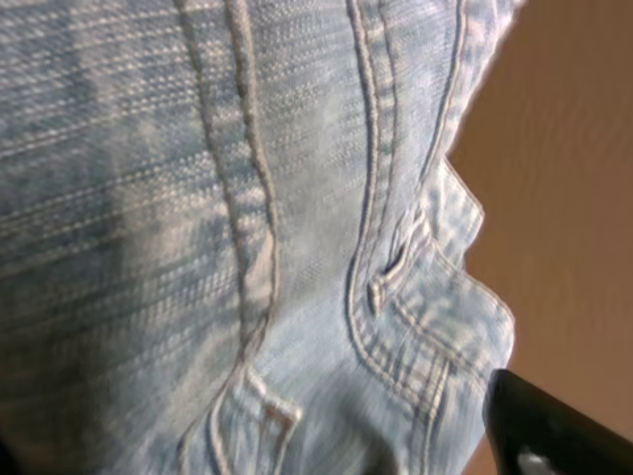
- offset fingertips→the denim @ column 178, row 210, gripper frame, all three axes
I need it in inches. A rough figure will do.
- left by 1 in, then up by 2 in, then back by 1 in
